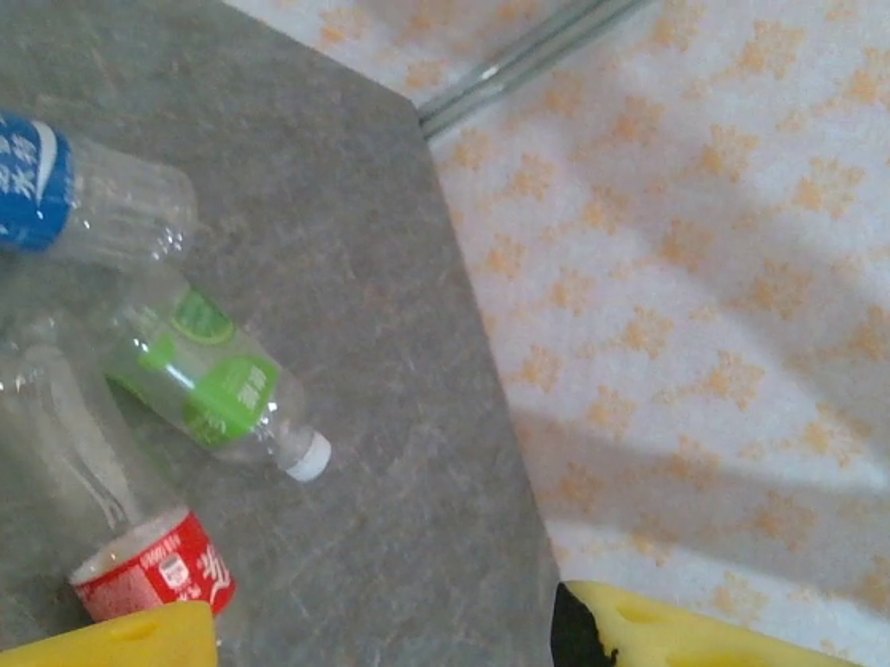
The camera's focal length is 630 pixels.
Compared with the spot now at the image centre, does the red label at (179, 569) slip out of the picture earlier or later when the camera turns left? -> later
Measuring in pixels up from the bottom edge of the photo, is the green label at (199, 319) at a lesser height than the red label at (179, 569)? -> no
Of the two sideways gaps around the red label at (179, 569), is the gap to the left border the larger one? -> no
Where should a robot be, left or right of the green label at (199, 319), to pull it away from the side edge of the picture it's nearest? -> right
